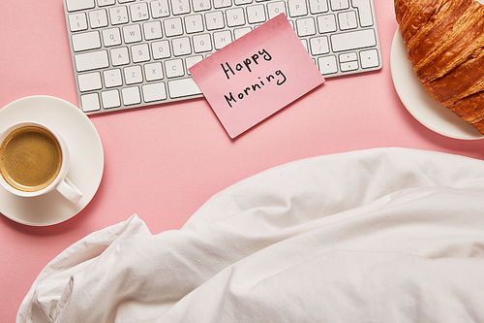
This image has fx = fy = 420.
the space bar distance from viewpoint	39.5 centimeters
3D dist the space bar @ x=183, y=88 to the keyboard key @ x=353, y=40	16.3 centimeters
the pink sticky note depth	39.7 centimeters
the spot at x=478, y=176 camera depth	37.1 centimeters
